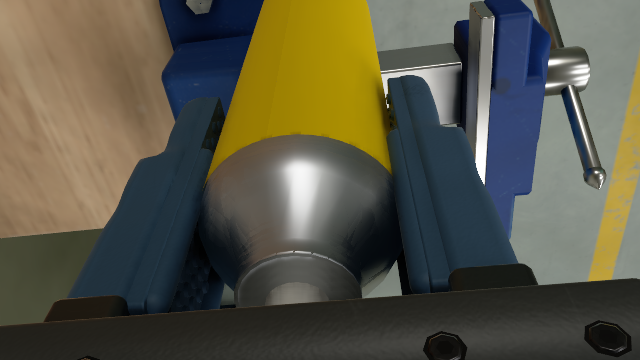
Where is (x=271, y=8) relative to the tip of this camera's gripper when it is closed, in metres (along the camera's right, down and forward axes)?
(-0.013, -0.044, 0.028)

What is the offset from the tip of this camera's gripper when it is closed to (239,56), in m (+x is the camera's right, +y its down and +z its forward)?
(-0.047, -0.063, 0.178)

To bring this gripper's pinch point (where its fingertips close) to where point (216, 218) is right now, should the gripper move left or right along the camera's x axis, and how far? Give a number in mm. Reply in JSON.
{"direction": "left", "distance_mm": 17}

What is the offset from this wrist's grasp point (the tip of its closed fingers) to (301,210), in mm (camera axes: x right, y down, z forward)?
(0, 20, -56)

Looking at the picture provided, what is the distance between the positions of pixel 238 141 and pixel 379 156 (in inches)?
1.15

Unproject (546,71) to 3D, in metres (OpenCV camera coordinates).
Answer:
(0.133, -0.064, 0.313)

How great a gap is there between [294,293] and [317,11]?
0.332 ft

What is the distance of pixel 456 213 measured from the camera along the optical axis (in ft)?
0.305

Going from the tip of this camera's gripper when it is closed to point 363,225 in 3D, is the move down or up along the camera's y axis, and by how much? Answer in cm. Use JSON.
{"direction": "down", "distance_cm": 2.3}

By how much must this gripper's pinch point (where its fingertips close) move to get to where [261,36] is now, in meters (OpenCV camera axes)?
(-0.015, -0.029, 0.009)

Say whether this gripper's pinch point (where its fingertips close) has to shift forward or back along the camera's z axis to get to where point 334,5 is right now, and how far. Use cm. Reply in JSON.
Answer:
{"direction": "forward", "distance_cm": 1.9}

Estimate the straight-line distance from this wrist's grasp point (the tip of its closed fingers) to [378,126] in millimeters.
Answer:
36

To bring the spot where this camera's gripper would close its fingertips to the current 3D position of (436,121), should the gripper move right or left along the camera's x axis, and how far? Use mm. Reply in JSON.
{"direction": "right", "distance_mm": 30}

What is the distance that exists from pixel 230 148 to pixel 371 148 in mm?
29

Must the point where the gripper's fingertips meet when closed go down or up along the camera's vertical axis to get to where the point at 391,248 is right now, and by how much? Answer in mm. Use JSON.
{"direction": "down", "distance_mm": 28}

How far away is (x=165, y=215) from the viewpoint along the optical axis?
4.12 inches

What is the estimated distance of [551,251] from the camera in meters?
1.687

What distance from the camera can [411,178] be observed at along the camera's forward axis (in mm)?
104

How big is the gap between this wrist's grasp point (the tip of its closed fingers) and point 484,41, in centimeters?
13.8

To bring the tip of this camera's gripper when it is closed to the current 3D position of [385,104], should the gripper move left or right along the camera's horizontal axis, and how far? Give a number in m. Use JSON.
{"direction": "right", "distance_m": 0.021}
